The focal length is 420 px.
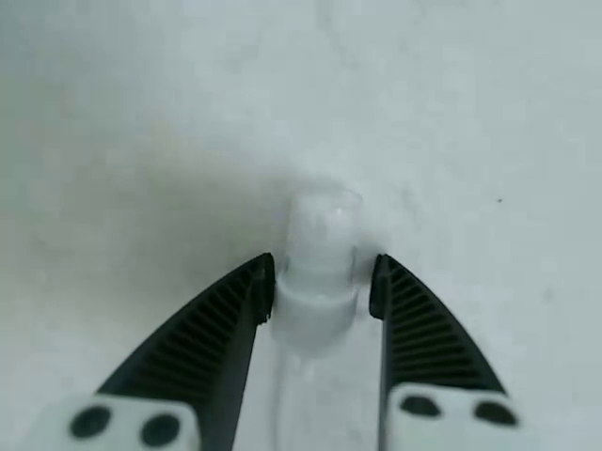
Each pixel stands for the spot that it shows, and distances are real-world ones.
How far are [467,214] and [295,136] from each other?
0.211 feet

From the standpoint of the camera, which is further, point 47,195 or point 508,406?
point 47,195

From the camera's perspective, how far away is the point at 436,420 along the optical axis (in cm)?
7.6

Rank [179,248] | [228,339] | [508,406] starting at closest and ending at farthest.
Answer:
[508,406] → [228,339] → [179,248]

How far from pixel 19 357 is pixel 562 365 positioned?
21.0cm

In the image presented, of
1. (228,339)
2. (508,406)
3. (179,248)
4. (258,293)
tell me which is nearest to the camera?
(508,406)

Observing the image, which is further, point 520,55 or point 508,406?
point 520,55

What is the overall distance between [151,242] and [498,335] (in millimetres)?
132

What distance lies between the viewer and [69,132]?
136mm

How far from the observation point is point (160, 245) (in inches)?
5.85

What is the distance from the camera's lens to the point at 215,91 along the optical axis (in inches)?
5.22

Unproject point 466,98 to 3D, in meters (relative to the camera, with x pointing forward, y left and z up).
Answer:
(0.134, -0.049, 0.040)

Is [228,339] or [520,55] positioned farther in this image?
[520,55]

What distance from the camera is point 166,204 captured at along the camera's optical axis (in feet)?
0.472

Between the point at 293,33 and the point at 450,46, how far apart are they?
4.8 centimetres

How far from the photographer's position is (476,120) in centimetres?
13.6

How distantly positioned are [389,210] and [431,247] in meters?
0.020

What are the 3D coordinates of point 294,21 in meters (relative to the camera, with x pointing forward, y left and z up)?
(0.127, 0.005, 0.061)

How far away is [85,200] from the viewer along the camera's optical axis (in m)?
0.143

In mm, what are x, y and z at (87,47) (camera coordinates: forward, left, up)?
(128, 67, 54)

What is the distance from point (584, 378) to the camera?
16.7 centimetres

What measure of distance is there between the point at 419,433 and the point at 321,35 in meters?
0.109

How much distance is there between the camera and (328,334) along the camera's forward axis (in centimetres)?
13.4
